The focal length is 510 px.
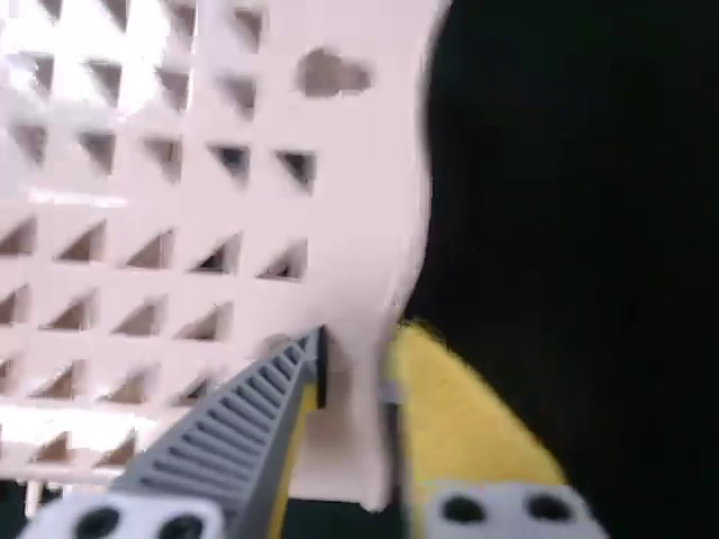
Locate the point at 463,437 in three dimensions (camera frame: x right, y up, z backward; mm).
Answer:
(19, -29, -90)

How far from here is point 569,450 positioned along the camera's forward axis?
0.622 feet

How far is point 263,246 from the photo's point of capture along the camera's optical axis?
13.1cm

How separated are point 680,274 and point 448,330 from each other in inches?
3.34

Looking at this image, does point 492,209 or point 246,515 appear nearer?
point 246,515

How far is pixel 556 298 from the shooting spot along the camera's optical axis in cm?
18.0

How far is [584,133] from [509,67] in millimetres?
34

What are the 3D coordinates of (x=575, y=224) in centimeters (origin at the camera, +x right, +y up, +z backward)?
(7.6, 1.7, -17.6)

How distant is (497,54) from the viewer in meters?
0.170

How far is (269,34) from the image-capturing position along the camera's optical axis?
12.8 cm

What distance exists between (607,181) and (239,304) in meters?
0.131

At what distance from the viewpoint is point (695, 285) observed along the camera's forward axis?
7.16 inches

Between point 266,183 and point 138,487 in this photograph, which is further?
point 266,183

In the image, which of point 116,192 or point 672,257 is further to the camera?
point 672,257

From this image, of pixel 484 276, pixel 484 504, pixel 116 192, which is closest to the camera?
pixel 484 504

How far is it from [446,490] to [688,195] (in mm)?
156

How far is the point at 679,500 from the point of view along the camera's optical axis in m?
0.195

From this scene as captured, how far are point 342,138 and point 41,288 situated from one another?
0.086 metres

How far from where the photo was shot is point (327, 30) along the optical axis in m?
0.130

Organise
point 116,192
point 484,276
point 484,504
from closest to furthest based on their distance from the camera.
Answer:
point 484,504
point 116,192
point 484,276

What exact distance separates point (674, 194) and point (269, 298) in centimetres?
14.6

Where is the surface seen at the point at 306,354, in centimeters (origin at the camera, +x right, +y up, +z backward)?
(-1.2, -1.9, -12.0)

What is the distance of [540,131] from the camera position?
6.79 inches
